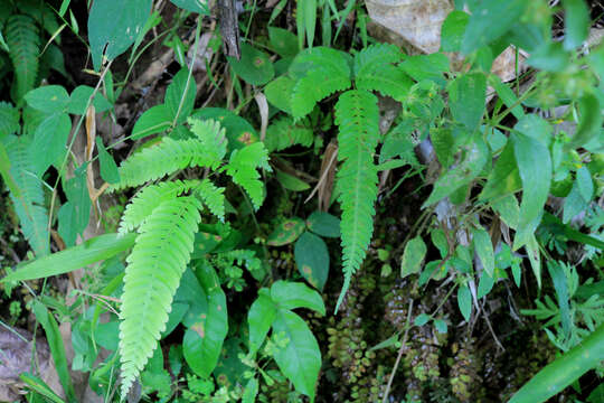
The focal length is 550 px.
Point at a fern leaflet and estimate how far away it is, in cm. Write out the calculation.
Pixel: (356, 176)
Opposite edges: (336, 308), (358, 91)
Size in the image = sqrt((358 - 336)^2 + (308 - 91)^2) = 218 px
Actual size ≈ 16.1 cm
Distance from the camera = focal length * actual size / size in the image = 550 * 16.1 / 218 = 40.6 cm
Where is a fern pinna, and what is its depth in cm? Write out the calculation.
Pixel: (171, 227)
Opposite edges: (122, 393), (214, 122)
Size in the image = sqrt((214 - 122)^2 + (393 - 122)^2) = 286 px
Actual size ≈ 21.0 cm
Distance from the camera = focal length * actual size / size in the image = 550 * 21.0 / 286 = 40.4 cm
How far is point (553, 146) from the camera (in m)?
0.303
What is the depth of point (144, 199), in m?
0.420
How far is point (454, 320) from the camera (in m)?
0.543
